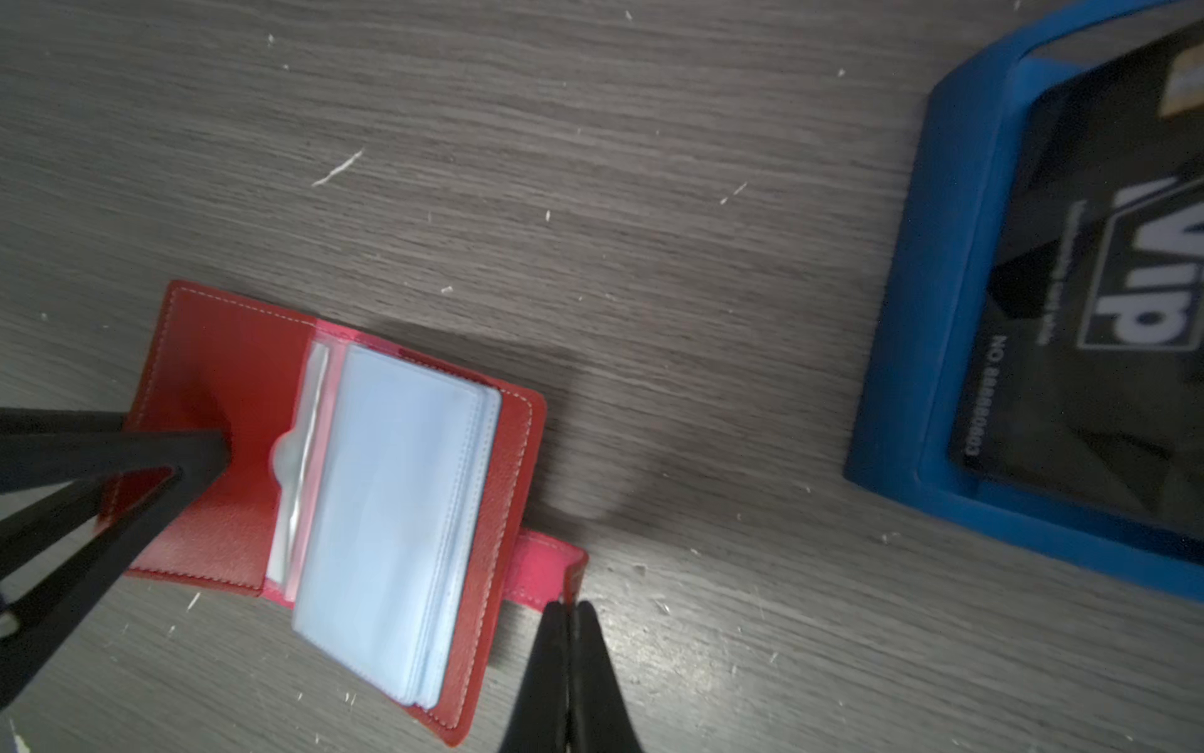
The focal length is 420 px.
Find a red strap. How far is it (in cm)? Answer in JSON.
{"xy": [544, 566], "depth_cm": 12.9}
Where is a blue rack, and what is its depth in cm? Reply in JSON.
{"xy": [938, 312], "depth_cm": 10.4}
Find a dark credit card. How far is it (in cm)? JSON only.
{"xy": [1074, 261], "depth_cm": 8.8}
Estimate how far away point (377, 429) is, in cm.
12.6
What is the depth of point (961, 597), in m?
0.116
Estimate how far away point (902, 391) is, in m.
0.108
